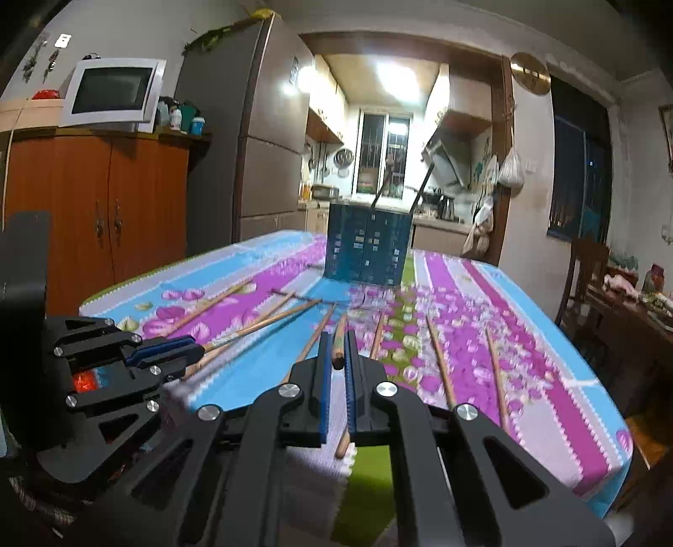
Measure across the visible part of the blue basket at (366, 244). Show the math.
Actual span ≈ 15.2 cm
Opposite edges: (326, 239), (409, 250)
Span in pixels = √((409 - 326)² + (250 - 239)²) = 84 px
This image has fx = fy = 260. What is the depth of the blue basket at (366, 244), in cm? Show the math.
Depth = focal length × actual span / span in pixels = 260 × 15.2 / 84 = 47.0 cm
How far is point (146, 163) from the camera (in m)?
0.69
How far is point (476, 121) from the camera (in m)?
1.53
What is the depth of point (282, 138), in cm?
114.2
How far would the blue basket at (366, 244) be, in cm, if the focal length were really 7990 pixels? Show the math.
Depth = focal length × actual span / span in pixels = 7990 × 15.2 / 84 = 1445.8 cm
